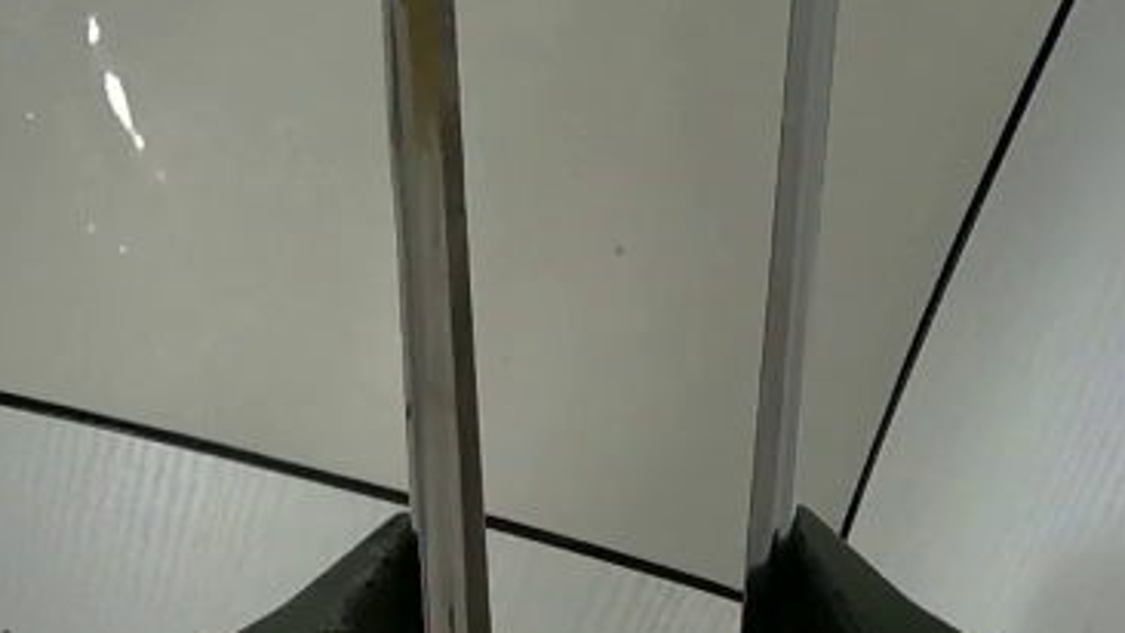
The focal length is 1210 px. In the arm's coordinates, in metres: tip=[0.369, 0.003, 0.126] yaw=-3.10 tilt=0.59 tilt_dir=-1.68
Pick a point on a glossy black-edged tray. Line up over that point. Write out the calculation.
Glossy black-edged tray: at (127, 16)
Spot straight below the gripper: (543, 318)
Gap right in the image ≈ -0.079 m
Gap up in the image ≈ 0.061 m
Image right, in the arm's axes = (cos(yaw), sin(yaw)) = (cos(-3.10), sin(-3.10)) = (-0.999, -0.042)
Image up, in the arm's axes = (-sin(yaw), cos(yaw)) = (0.042, -0.999)
Move = gap right × image right + gap up × image up = -0.079 × (-0.999, -0.042) + 0.061 × (0.042, -0.999) = (0.081, -0.058) m
New position = tip + move = (0.369, 0.003) + (0.081, -0.058) = (0.450, -0.055) m
Distance to move = √(0.081² + (-0.058)²) = 0.100 m
Lined up before the move (within 0.02 m)? 0.100 ≥ 0.02, so no
